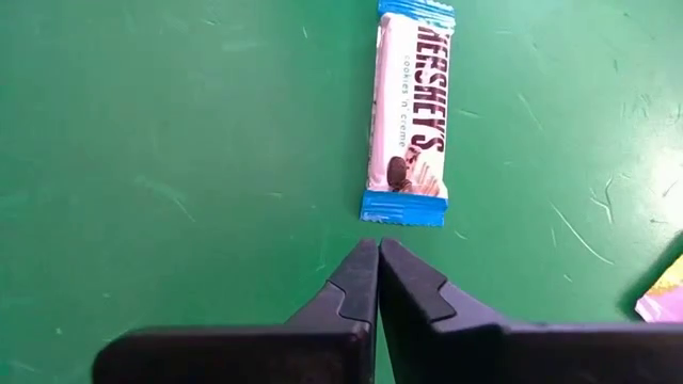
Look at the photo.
To point right at the white-and-blue bar seen at x=410, y=115, I need to shift 0.5 in right and 1.5 in up.
In this image, the depth of the white-and-blue bar seen at x=410, y=115 is roughly 5.1 in.
